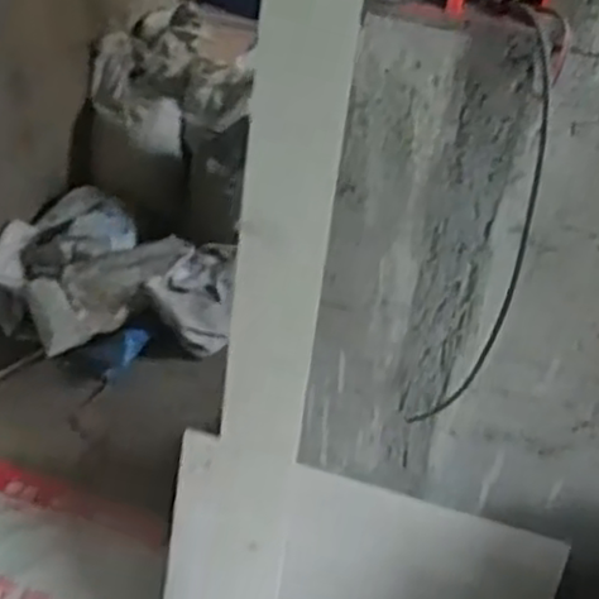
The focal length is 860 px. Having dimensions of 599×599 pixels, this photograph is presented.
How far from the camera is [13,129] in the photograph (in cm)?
233.2

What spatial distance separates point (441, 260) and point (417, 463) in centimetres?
37.1

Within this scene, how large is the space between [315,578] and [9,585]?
2.306 ft

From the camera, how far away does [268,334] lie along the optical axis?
97.5 cm

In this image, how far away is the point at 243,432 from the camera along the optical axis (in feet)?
3.393

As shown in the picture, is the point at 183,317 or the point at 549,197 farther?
the point at 183,317

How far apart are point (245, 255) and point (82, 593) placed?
109.2cm

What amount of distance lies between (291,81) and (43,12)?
67.10 inches

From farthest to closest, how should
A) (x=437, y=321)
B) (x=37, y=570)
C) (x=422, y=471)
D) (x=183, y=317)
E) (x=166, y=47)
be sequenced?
(x=166, y=47), (x=183, y=317), (x=37, y=570), (x=422, y=471), (x=437, y=321)

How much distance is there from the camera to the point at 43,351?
2.192m

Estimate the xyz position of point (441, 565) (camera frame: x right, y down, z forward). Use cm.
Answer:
(22.6, 42.5, 136.0)

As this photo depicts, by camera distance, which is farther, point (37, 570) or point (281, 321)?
point (37, 570)

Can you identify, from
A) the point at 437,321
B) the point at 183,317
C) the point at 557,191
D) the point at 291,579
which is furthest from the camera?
the point at 183,317

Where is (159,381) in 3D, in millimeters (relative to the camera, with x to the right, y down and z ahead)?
(-369, 215, 2237)

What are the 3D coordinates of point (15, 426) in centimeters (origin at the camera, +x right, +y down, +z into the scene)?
(-69.3, 31.0, 205.9)

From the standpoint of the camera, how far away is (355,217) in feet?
3.324

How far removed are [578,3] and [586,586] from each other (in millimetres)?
843

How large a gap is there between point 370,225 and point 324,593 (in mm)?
748

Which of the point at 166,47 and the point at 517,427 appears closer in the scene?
the point at 517,427

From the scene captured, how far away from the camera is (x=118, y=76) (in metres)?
2.531

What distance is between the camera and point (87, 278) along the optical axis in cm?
228.5

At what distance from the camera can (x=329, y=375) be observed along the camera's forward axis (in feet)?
3.876

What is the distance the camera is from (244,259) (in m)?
0.946
